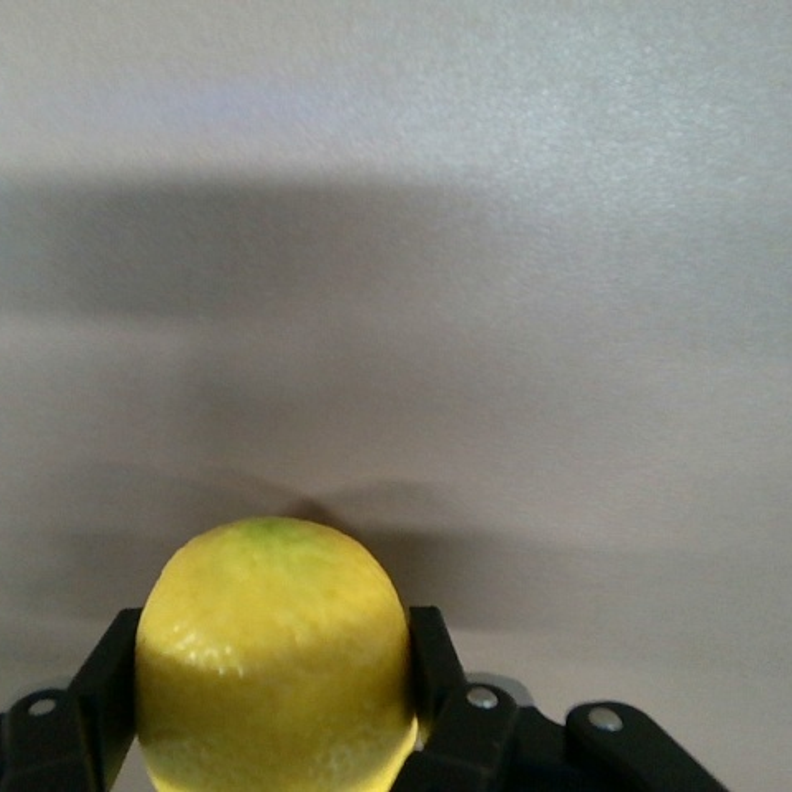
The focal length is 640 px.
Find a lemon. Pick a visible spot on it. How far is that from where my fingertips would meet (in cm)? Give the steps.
Where the fingertips would meet: at (280, 631), depth ~ 16.4 cm
Lemon: at (273, 644), depth ~ 12.4 cm
Forward = object depth - fingertip depth = 12.4 - 16.4 = -4.0 cm
Right of the fingertips ~ 0.1 cm
Down from the fingertips ~ -1.2 cm
Straight-line distance = sqrt(forward**2 + right**2 + down**2) = sqrt((-4.0)**2 + 0.1**2 + (-1.2)**2) = 4.2 cm
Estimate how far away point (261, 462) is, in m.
0.169
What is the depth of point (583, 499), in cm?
16.5
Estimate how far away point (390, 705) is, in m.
0.130
